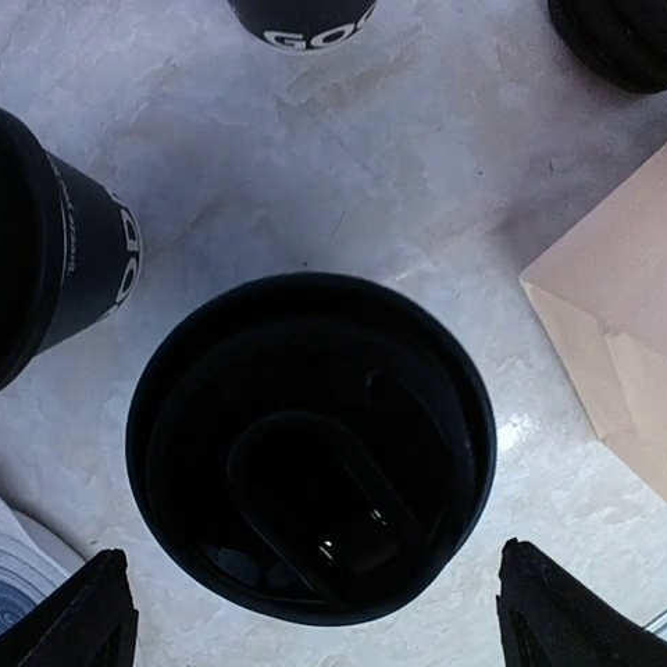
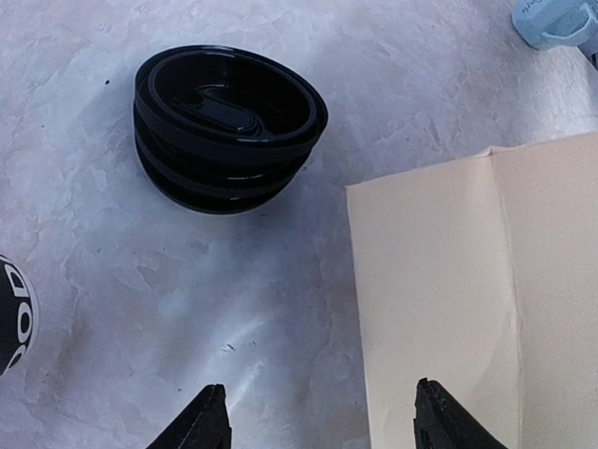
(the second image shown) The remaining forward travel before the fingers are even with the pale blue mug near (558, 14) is 0.26 metres.
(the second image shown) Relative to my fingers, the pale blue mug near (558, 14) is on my right.
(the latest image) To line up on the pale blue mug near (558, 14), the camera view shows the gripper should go up.
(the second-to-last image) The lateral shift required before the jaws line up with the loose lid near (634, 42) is 0.14 metres to the right.
